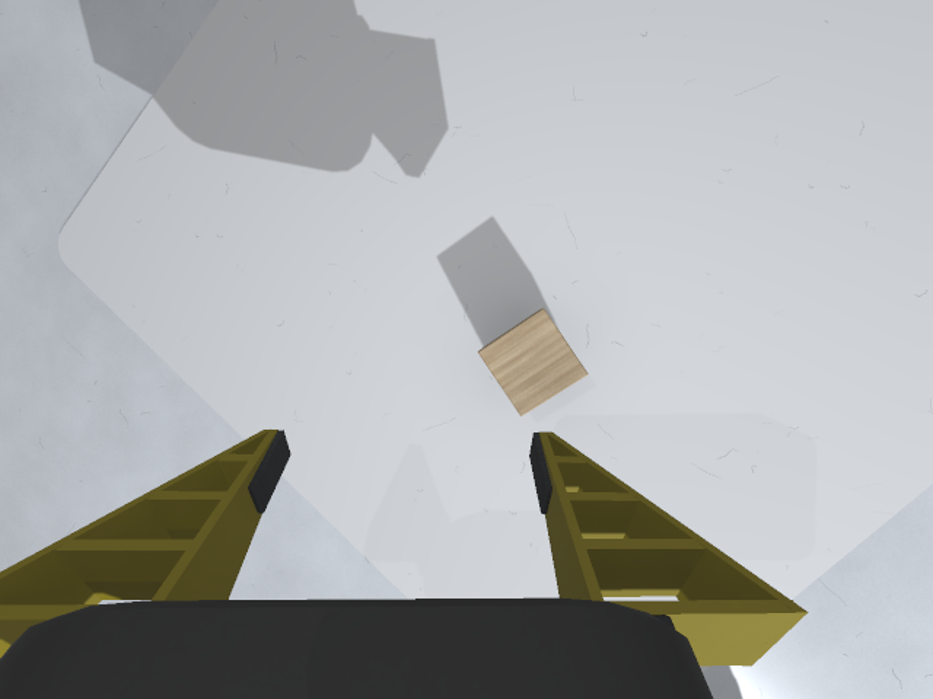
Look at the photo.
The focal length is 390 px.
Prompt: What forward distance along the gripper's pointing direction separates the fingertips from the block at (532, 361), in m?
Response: 0.044 m

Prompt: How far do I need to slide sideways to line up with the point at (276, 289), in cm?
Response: Left by 7.2 cm

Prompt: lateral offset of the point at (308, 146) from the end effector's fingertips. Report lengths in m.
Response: Left by 0.054 m

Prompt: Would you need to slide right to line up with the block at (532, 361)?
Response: Yes

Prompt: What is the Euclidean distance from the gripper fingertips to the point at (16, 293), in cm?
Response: 24.4 cm

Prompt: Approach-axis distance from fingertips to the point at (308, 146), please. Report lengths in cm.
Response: 12.6 cm

